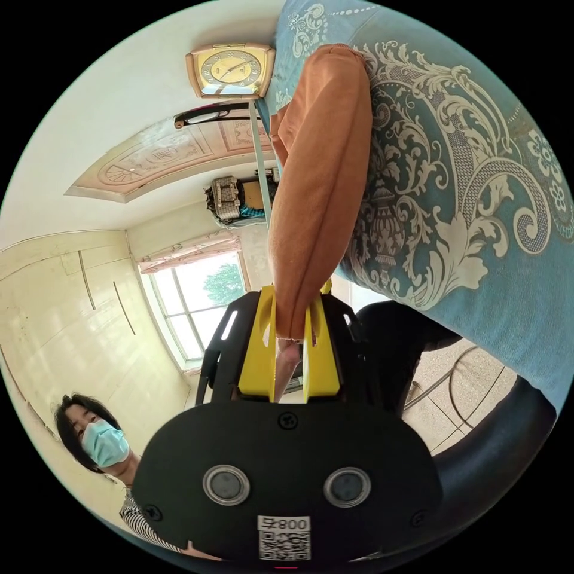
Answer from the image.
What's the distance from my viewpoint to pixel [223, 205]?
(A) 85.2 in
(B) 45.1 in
(A) 85.2 in
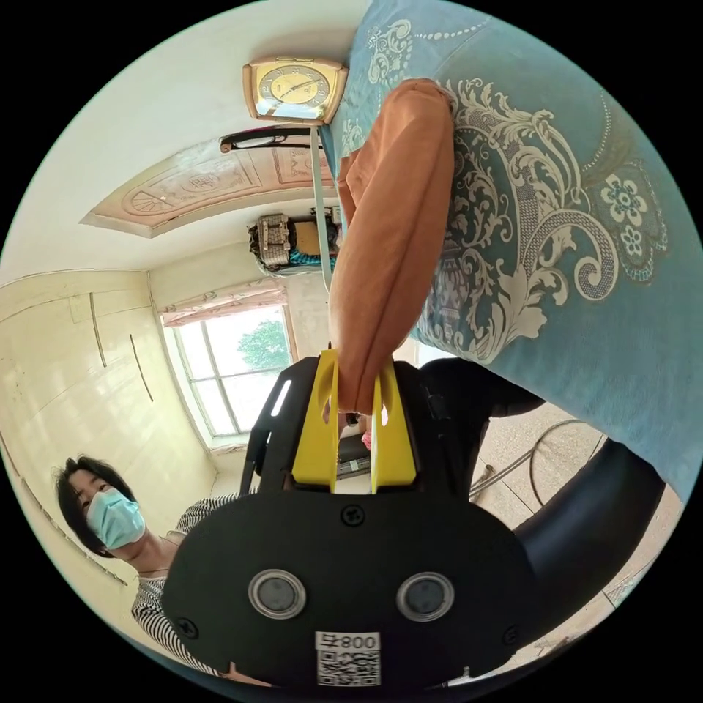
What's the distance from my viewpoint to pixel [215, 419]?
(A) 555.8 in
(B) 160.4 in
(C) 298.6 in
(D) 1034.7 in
(B) 160.4 in
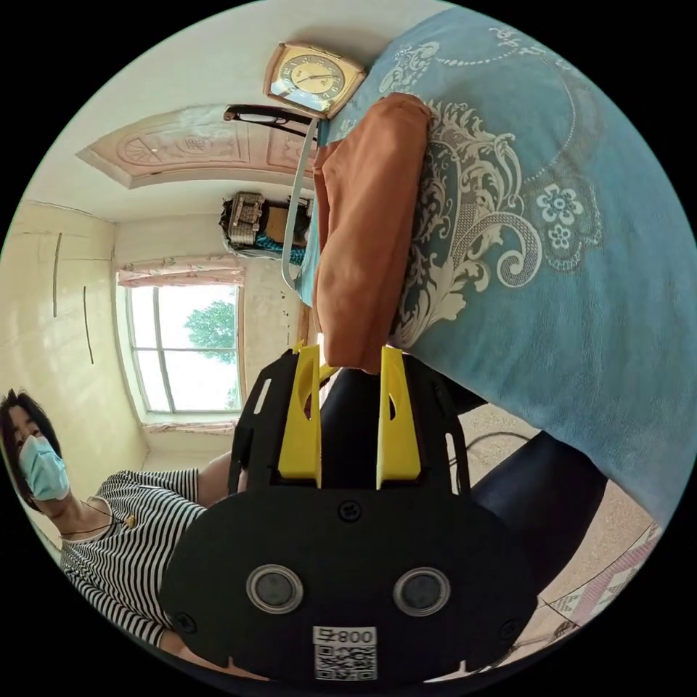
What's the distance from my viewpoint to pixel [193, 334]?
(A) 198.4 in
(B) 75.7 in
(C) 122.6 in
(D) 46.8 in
(C) 122.6 in
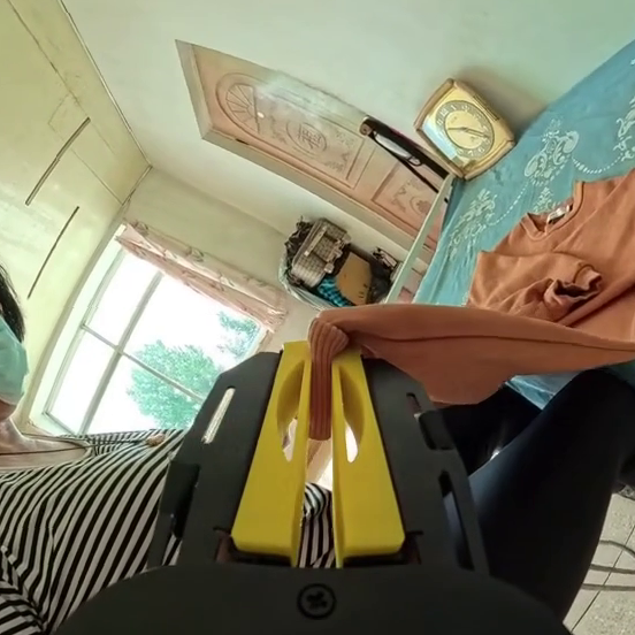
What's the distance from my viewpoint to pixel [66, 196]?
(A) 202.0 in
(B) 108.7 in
(B) 108.7 in
